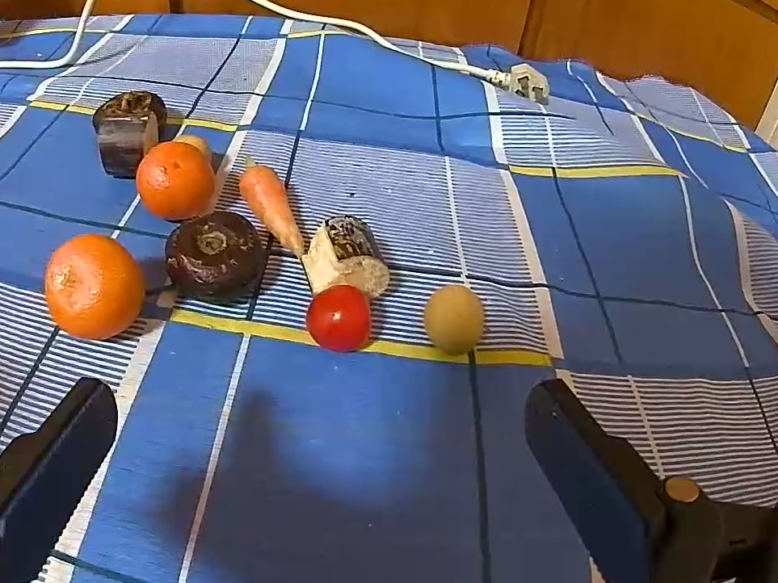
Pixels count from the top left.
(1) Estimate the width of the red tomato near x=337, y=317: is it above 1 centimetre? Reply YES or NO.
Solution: YES.
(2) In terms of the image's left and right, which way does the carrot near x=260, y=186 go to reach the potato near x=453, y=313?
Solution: Right.
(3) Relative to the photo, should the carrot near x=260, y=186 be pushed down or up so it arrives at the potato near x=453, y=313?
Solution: Down.
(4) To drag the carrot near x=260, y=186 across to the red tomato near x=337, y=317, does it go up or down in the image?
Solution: Down.
